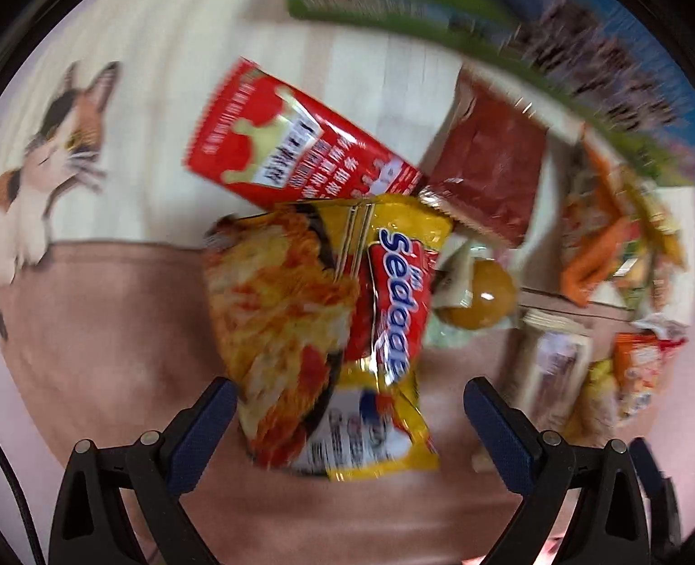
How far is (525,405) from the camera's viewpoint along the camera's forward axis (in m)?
0.14

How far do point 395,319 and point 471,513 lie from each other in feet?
0.85

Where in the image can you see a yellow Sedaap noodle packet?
(329, 334)

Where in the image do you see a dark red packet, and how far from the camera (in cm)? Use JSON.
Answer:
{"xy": [493, 171], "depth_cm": 11.4}

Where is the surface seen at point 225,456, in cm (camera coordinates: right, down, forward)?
(-9.8, 13.7, 17.4)

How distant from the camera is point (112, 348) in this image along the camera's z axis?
0.15 meters

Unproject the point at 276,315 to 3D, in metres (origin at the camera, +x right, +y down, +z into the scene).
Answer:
(-0.030, 0.014, 0.114)

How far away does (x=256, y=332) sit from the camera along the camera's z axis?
0.11m

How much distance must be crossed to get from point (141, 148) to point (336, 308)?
16.3cm

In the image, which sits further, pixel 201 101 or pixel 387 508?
pixel 387 508

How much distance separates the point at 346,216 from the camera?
116 mm

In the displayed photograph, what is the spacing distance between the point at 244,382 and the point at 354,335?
54mm

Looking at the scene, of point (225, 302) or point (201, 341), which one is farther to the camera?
point (201, 341)

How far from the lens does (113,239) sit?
0.14 metres

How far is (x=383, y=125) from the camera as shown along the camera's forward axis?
5.19 inches

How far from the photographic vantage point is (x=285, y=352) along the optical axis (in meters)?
0.11

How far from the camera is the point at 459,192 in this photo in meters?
0.12

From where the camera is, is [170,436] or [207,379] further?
[207,379]

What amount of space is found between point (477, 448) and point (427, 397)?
0.08m
